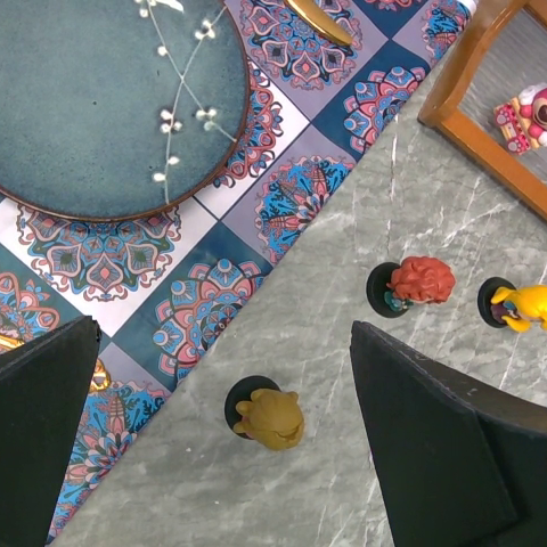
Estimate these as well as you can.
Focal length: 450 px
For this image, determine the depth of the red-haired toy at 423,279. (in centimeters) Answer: 32.6 cm.
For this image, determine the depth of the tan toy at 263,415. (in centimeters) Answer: 28.8 cm.
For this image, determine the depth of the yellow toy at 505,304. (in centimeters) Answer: 38.3 cm.
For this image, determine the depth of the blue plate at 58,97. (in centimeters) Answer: 30.2 cm.
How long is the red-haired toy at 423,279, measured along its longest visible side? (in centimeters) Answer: 6.7 cm.
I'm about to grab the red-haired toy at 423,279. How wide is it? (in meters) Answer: 0.033 m.
